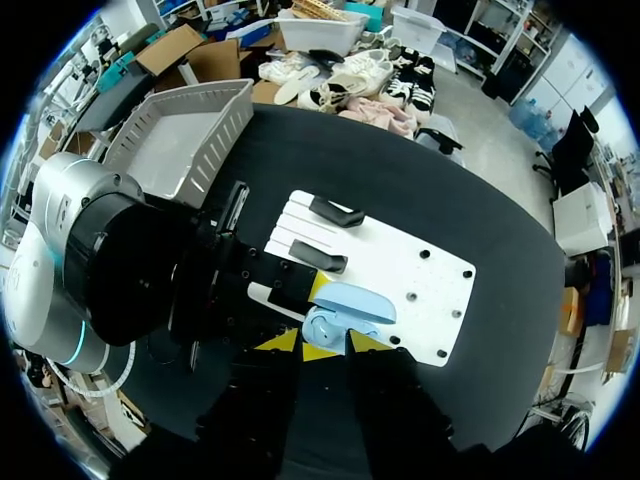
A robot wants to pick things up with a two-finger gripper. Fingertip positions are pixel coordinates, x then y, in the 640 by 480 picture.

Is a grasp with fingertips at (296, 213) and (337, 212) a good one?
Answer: No

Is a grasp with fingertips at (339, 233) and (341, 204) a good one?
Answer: Yes

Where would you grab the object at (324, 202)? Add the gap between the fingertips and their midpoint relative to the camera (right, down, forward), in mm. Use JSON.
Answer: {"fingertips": [[329, 231], [341, 204]], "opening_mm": 41, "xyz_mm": [14, -43, 272]}

